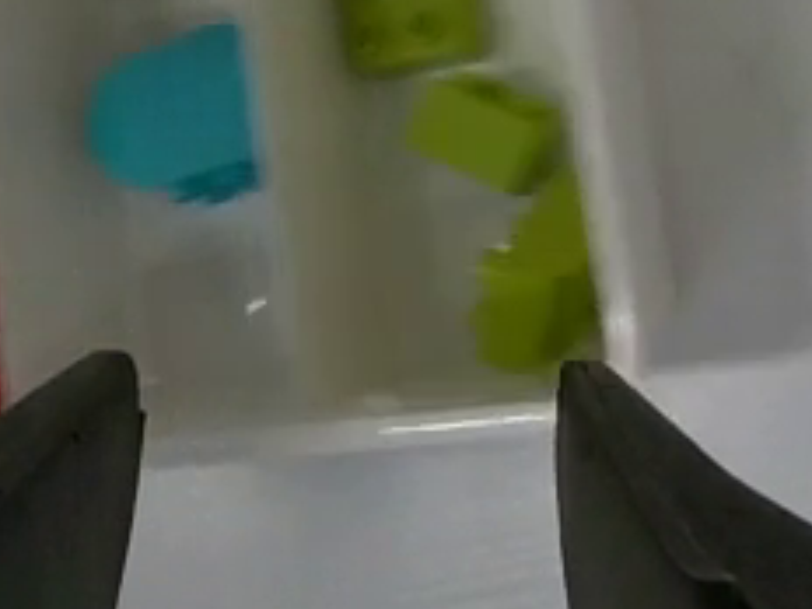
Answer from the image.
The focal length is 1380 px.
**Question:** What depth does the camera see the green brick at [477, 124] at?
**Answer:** About 0.340 m

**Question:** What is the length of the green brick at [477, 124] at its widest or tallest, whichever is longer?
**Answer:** About 0.037 m

